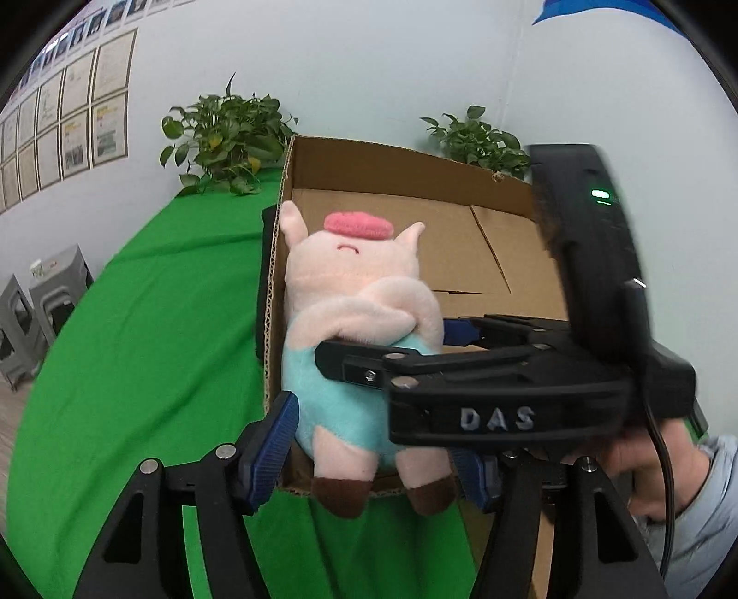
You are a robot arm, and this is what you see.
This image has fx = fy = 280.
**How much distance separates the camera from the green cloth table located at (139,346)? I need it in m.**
0.21 m

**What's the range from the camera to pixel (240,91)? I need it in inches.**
30 in

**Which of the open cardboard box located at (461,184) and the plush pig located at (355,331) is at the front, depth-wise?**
the plush pig

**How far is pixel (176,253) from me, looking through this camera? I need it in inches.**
13 in

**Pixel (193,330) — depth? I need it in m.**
0.24 m

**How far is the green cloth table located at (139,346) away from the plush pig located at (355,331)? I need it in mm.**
239 mm

